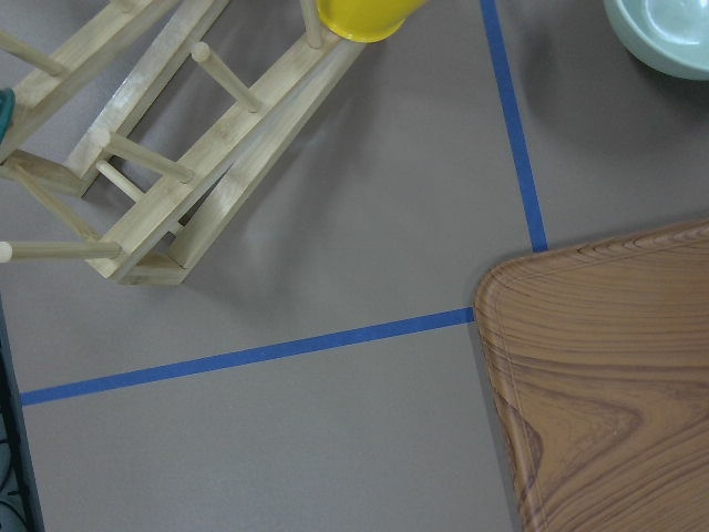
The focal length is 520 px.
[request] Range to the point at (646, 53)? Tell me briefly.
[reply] Maybe 30.3 cm.
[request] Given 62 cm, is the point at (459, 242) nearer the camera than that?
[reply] yes
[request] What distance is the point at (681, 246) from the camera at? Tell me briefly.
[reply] 32.7 cm from the camera.
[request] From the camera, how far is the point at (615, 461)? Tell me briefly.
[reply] 32.9 cm, roughly.
